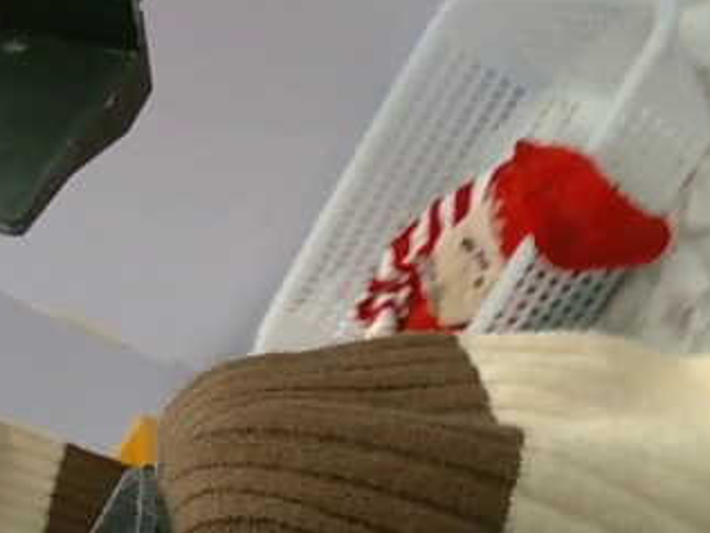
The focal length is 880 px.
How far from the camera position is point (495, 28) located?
2.365 feet

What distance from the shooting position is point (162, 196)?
0.89m

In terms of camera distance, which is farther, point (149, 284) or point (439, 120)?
point (149, 284)

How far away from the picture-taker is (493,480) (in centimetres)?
11.6

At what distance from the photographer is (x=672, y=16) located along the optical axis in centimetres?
51.0

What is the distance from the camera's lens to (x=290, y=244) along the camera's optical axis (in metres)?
0.94

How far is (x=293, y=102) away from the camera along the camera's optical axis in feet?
2.68

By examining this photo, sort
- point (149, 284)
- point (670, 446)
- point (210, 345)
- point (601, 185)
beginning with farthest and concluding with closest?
point (210, 345) > point (149, 284) > point (601, 185) > point (670, 446)

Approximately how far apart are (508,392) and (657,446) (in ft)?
0.07

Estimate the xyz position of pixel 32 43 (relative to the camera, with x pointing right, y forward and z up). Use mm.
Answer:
(-95, 258, 65)

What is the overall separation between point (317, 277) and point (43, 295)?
0.40m

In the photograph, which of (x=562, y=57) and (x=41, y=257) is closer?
(x=562, y=57)

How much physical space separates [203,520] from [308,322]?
0.65 meters

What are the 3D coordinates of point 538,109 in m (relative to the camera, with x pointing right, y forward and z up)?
(0.142, 0.746, 0.122)

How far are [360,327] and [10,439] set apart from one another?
49.0cm

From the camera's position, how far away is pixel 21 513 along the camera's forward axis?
0.28 m

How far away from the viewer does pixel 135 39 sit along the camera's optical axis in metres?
0.26

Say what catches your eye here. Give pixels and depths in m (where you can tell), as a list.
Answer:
- red-and-white sock (506,241)
- white slatted basket (567,34): 0.669 m
